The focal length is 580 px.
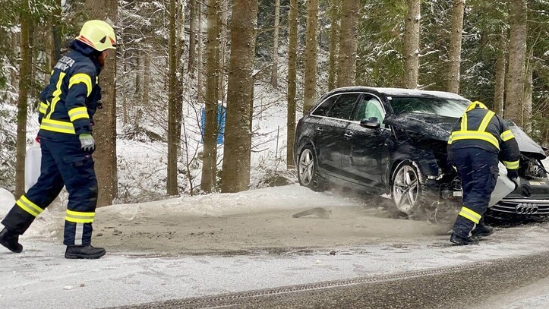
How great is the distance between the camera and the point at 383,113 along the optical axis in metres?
8.85

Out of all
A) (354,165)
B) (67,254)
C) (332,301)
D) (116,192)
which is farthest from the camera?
(116,192)

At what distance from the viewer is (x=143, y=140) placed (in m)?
29.6

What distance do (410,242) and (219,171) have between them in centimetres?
1346

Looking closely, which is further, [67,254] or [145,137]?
[145,137]

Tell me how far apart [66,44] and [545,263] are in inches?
615

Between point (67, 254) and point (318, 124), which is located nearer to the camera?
point (67, 254)

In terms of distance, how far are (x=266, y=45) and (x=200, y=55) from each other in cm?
1362

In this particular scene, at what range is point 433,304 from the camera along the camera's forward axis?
14.3 feet

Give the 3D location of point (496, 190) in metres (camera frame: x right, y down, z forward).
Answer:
(2.83, 0.46, 7.37)

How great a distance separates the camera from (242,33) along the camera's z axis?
11.3 meters

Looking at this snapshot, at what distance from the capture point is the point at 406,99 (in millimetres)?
9004

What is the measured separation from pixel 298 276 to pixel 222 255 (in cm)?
113

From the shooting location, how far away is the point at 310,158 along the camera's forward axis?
1054 centimetres

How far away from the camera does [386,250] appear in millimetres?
6433

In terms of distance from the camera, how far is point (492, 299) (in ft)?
14.8

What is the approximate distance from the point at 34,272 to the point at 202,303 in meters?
1.68

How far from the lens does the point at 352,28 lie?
567 inches

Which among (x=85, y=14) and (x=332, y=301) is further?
(x=85, y=14)

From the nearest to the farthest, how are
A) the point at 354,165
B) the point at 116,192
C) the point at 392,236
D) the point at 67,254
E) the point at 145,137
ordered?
the point at 67,254
the point at 392,236
the point at 354,165
the point at 116,192
the point at 145,137

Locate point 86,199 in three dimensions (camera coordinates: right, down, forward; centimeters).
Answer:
(-179, 43, 553)

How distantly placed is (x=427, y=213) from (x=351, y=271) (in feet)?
8.91

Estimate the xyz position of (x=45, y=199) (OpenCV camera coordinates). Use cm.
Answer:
(-226, 44, 573)
